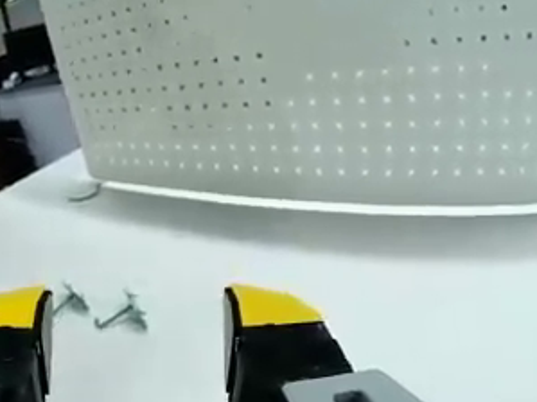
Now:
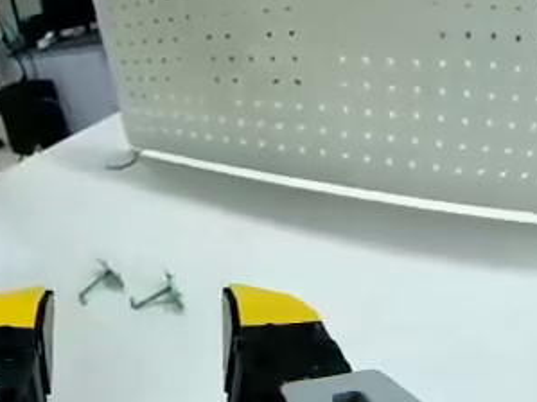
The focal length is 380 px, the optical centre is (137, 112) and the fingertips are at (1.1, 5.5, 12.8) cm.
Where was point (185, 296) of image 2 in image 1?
[147, 314]
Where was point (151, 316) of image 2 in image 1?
[115, 335]
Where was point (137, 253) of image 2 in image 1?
[101, 277]
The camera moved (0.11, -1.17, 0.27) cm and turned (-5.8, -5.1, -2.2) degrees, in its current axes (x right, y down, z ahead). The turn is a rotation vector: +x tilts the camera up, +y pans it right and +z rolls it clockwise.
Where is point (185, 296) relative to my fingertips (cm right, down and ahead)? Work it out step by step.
Match in image 1: (147, 314)
Lens distortion: too large to triangulate
Depth ≈ 29.8 cm
Right of the camera ≈ 4.2 cm
Down from the camera ≈ 15.8 cm
From the fingertips = (right, down, depth) - fingertips = (4.2, 15.8, 29.8) - (1.1, 5.5, 12.8) = (3.1, 10.3, 17.0) cm
Is that point where the fingertips would close? no
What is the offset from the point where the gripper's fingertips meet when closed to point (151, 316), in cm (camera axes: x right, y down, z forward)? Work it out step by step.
Match in image 1: (115, 335)
Lens distortion: too large to triangulate
Depth ≈ 28.3 cm
Right of the camera ≈ 1.2 cm
Down from the camera ≈ 17.0 cm
From the fingertips = (right, down, depth) - fingertips = (1.2, 17.0, 28.3) - (1.1, 5.5, 12.8) = (0.1, 11.5, 15.5) cm
Is that point where the fingertips would close? no
